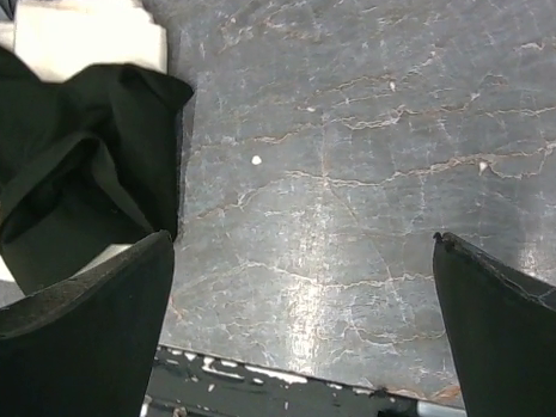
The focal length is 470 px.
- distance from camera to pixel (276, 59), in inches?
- Maybe 14 inches.
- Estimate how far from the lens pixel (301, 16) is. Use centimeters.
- The depth is 34 centimeters.
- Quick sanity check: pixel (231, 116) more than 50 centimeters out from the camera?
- No
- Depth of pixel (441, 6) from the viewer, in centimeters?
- About 29 centimeters.
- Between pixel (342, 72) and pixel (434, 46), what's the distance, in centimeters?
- Close to 6 centimeters.
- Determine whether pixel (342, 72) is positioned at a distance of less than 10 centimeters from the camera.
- No
